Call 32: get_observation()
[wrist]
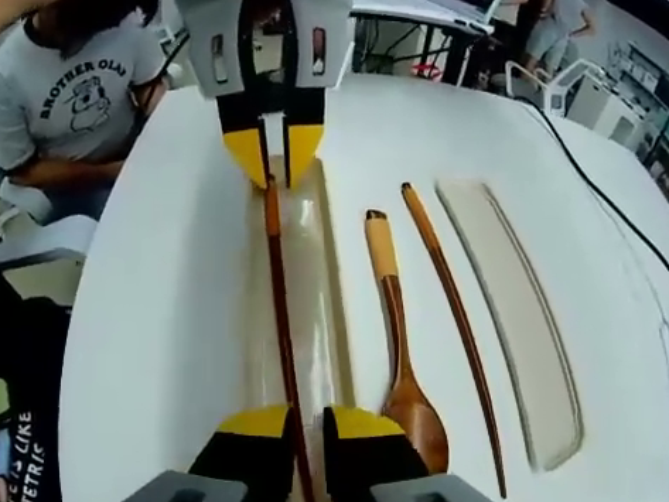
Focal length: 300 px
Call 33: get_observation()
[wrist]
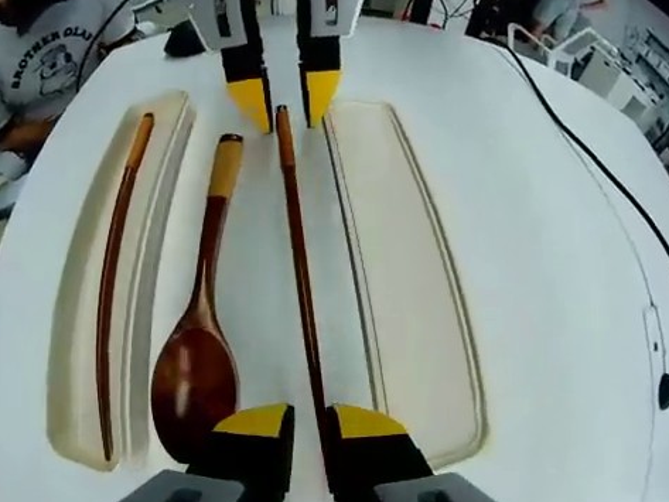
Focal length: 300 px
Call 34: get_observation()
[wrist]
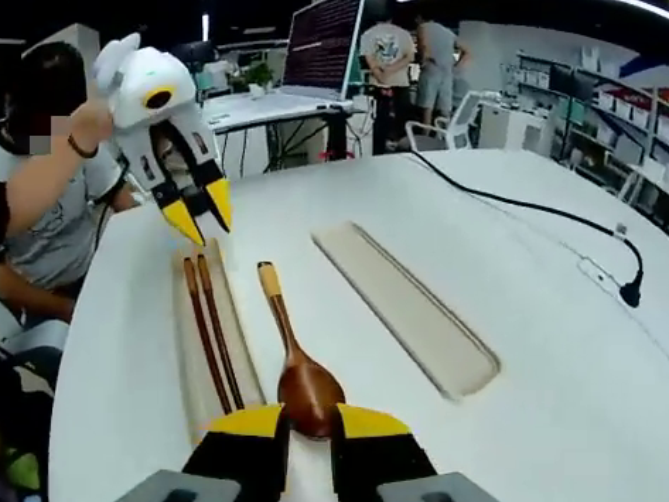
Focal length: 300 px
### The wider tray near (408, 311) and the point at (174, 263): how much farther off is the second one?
0.054 meters

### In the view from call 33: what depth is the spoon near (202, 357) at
0.106 meters

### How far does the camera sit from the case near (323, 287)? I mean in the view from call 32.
0.169 meters

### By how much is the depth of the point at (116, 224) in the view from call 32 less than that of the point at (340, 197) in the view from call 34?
0.232 meters

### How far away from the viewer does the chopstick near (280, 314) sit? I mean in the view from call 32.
0.156 meters

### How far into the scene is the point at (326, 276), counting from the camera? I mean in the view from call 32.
0.174 meters

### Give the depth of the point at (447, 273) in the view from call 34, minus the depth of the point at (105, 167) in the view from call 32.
-0.183 meters

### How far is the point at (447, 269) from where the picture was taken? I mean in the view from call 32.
0.182 meters

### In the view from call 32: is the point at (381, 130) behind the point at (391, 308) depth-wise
Yes

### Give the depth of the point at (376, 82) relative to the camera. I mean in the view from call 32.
0.355 meters

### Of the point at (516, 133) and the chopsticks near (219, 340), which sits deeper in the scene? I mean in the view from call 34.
The point at (516, 133)

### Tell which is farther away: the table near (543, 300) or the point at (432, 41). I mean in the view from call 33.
The point at (432, 41)

